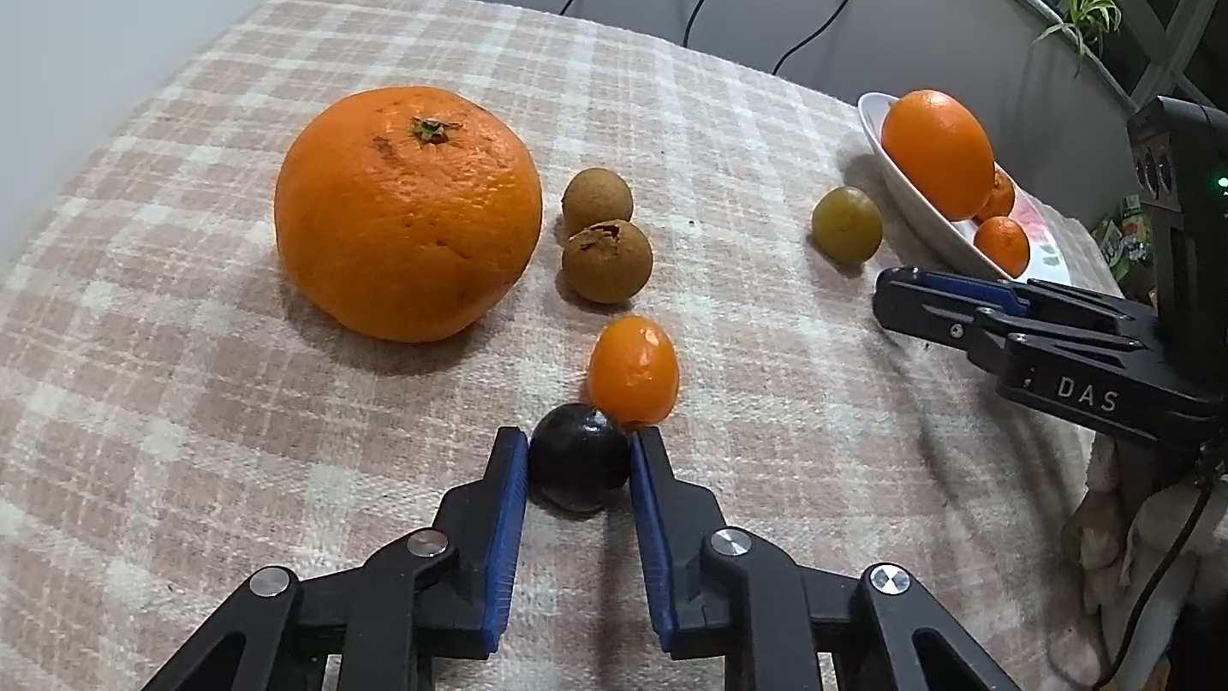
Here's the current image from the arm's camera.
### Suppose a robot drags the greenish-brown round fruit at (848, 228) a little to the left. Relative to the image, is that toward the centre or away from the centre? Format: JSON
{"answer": "toward the centre"}

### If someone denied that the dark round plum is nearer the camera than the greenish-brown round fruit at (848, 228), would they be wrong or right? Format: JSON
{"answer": "wrong"}

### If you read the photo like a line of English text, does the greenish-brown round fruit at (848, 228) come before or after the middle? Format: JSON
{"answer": "after"}

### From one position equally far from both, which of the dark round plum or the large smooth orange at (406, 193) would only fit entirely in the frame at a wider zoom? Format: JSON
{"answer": "the large smooth orange"}

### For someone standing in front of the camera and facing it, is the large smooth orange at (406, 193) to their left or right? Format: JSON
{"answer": "right"}

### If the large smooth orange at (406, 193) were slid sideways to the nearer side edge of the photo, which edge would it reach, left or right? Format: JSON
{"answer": "left"}

